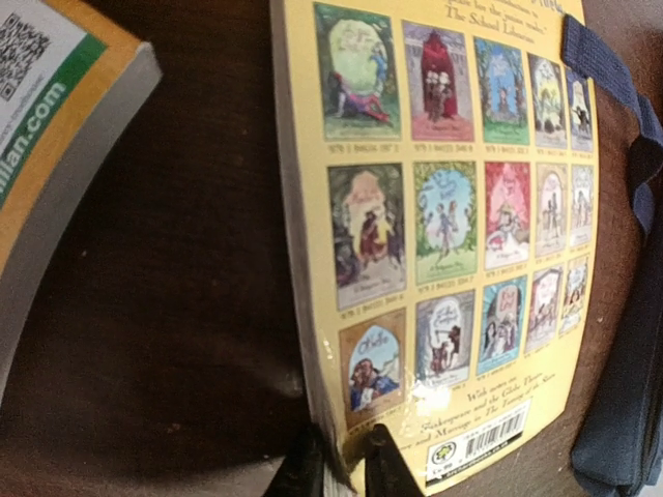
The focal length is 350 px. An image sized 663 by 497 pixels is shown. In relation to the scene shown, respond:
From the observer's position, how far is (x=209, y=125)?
0.07 m

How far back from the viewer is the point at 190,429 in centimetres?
7.9

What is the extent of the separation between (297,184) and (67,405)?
8.1cm

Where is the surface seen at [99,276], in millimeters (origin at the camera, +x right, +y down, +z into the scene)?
(-53, 4, 64)

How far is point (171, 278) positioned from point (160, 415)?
38mm

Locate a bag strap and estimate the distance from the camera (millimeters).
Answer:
[607, 61], 106 millimeters

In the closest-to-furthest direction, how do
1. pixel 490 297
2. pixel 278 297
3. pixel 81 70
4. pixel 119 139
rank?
pixel 81 70 < pixel 119 139 < pixel 278 297 < pixel 490 297

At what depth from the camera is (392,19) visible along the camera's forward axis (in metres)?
0.07

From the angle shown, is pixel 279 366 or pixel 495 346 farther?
pixel 495 346

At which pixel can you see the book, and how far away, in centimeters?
[456, 228], 9.2 centimeters

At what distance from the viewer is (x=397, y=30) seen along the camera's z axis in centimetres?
7.4

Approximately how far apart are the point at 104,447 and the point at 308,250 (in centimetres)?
7.9

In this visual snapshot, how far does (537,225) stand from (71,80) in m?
0.13

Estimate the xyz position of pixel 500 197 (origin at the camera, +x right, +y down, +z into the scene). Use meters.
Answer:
(0.048, -0.019, 0.096)

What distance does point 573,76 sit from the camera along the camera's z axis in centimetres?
10.3

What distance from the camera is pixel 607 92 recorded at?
0.388ft

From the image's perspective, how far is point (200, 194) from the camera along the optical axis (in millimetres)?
69

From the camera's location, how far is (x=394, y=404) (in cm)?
9.6

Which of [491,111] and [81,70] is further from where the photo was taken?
[491,111]
